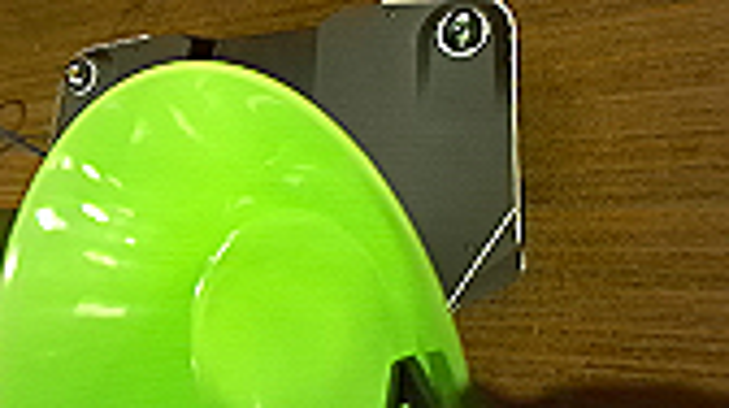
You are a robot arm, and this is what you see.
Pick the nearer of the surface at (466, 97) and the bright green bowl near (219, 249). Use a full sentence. Depth-wise, of the surface at (466, 97) and the bright green bowl near (219, 249), the nearer is the bright green bowl near (219, 249).
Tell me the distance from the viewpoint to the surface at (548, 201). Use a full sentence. The range from the camera to the surface at (548, 201) is 0.612 m.
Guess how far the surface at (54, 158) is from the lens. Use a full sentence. The z-distance from the camera to the surface at (54, 158) is 0.162 m.
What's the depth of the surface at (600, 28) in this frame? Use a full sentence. The camera sees the surface at (600, 28) at a depth of 0.609 m.
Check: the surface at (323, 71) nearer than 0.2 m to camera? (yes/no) No.
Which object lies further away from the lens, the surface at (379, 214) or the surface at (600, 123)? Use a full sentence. Of the surface at (379, 214) and the surface at (600, 123), the one sitting further away is the surface at (600, 123).
